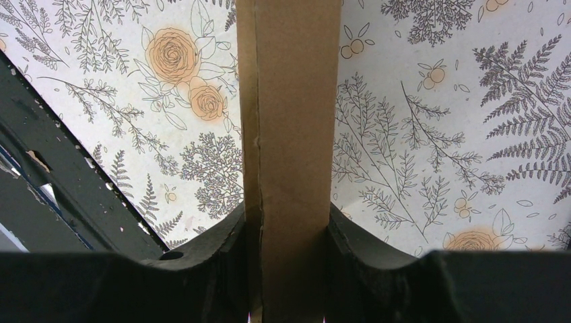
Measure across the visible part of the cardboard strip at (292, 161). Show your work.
Actual size ≈ 2.8 cm
Edge pixels: (244, 161), (330, 161)
Apparent size = 330 - 244 = 86 px
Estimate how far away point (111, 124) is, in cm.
23.7
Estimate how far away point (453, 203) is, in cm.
23.5
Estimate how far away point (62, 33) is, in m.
0.217
